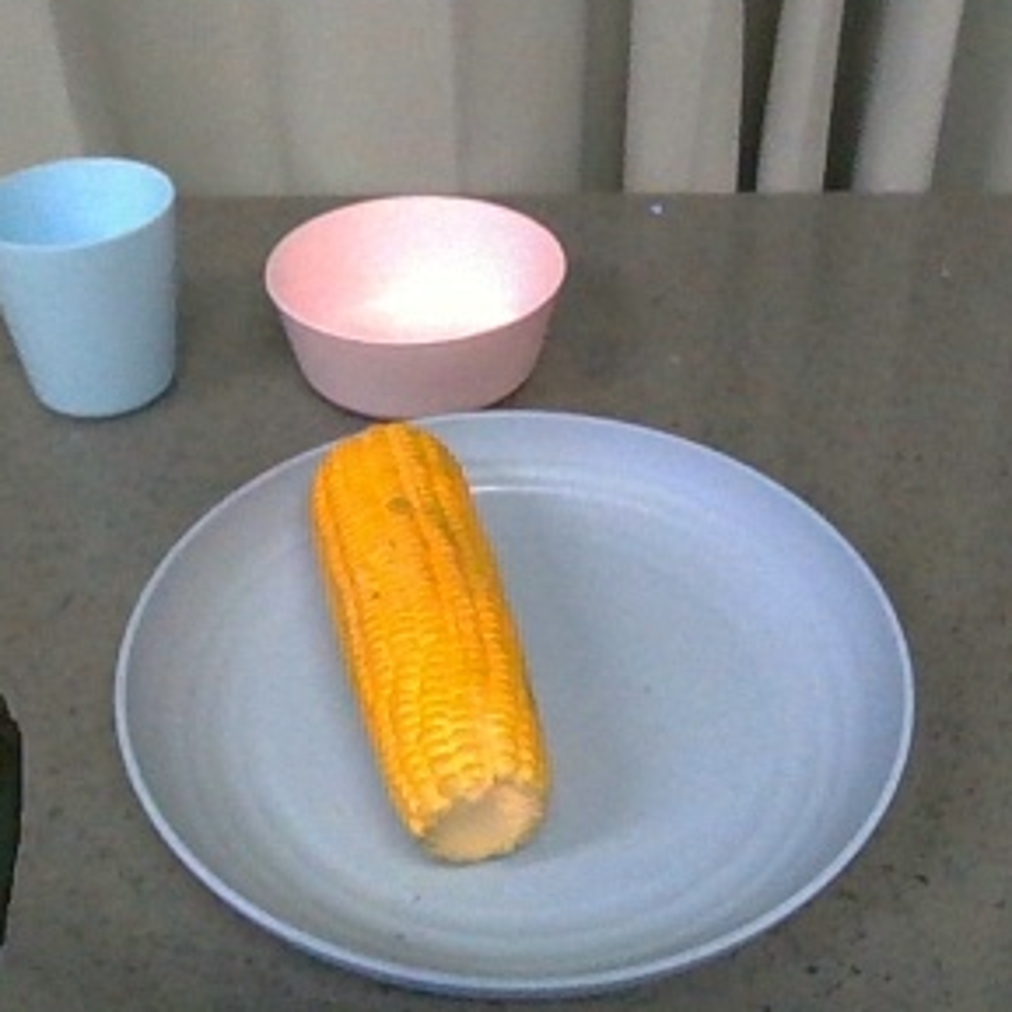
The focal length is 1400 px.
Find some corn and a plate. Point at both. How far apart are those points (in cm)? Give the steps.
Corn: pixel (425, 625), depth ≈ 37.2 cm
Plate: pixel (712, 642), depth ≈ 42.7 cm
Gap in the image plane ≈ 8.7 cm
Depth gap = 42.7 − 37.2 = 5.5 cm
Distance = √(gap in the image plane² + depth gap²) = √(8.7² + 5.5²) = 10.3 cm
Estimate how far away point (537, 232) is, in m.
0.571
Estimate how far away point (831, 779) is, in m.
0.374
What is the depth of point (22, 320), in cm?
51.5
